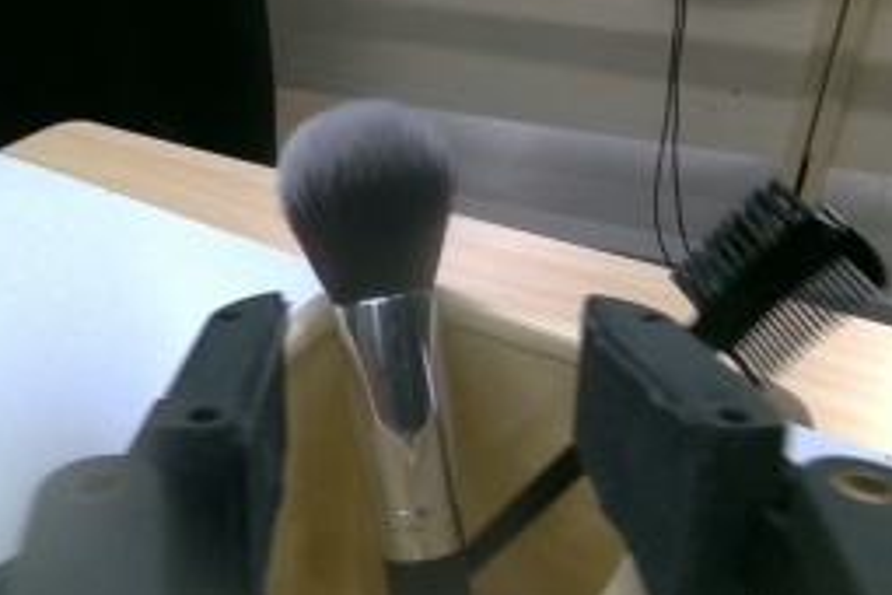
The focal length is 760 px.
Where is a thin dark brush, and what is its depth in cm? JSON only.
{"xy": [365, 159], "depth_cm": 14.0}
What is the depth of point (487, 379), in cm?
15.9
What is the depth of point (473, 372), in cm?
16.0
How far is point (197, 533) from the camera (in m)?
0.07
